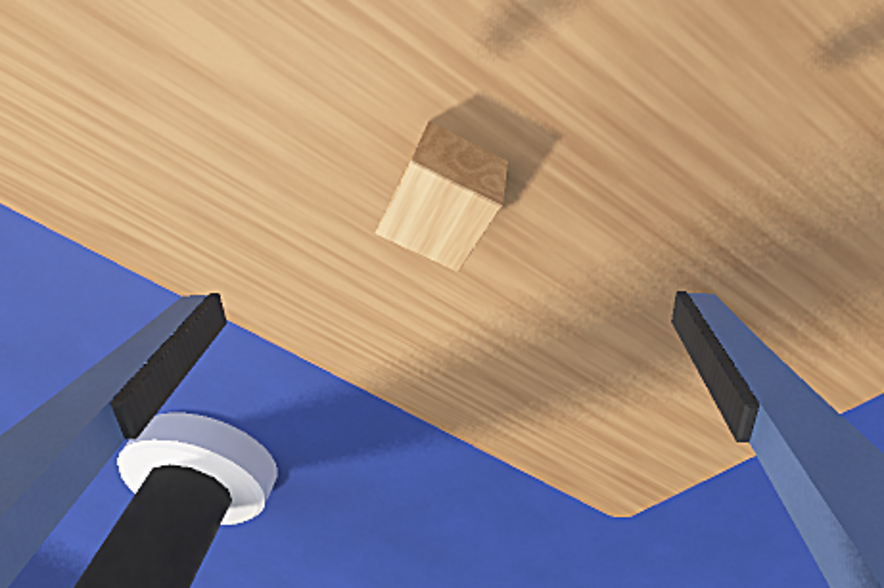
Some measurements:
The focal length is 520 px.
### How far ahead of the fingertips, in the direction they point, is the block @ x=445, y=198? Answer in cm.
5.8 cm or so.

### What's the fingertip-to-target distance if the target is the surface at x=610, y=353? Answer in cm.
That's about 15.1 cm.

